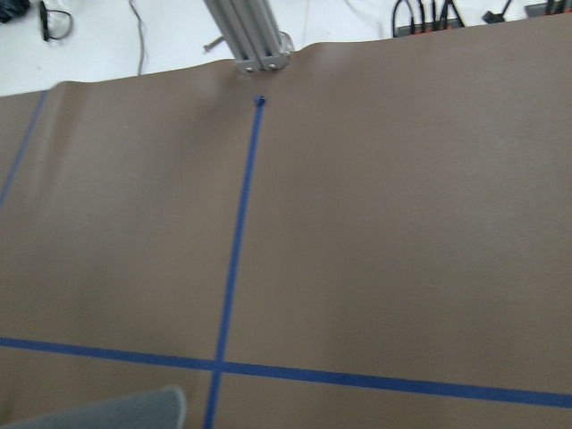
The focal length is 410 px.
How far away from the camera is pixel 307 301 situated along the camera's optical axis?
415mm

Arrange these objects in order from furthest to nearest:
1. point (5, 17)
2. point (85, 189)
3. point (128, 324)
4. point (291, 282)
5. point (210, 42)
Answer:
point (5, 17)
point (210, 42)
point (85, 189)
point (128, 324)
point (291, 282)

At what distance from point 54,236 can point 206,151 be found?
0.773ft

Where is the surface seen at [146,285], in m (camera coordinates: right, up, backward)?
(-0.164, -0.084, -0.480)

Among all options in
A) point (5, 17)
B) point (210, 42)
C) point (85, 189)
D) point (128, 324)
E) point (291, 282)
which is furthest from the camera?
point (5, 17)

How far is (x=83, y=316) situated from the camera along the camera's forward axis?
1.603 feet

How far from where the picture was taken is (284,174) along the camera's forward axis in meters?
0.48

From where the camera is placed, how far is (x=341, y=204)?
445 mm

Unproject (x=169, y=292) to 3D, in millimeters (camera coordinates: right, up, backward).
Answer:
(-133, -90, -466)

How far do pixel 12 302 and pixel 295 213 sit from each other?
38.6cm

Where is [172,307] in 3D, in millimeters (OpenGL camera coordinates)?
(-127, -105, -458)

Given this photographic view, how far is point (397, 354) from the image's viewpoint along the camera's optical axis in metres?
0.37

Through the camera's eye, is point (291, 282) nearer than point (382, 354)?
No

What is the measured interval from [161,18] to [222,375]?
735 mm

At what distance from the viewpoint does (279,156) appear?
49.3 cm

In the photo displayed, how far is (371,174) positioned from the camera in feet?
1.47

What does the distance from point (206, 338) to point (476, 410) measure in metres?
0.26

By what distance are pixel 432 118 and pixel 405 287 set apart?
19.0 cm

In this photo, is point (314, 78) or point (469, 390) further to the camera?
point (314, 78)

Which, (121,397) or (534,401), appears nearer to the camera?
(534,401)

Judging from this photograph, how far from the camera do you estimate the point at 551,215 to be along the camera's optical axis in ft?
1.24

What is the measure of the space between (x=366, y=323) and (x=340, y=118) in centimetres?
23.8

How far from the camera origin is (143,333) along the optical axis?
45.6 cm
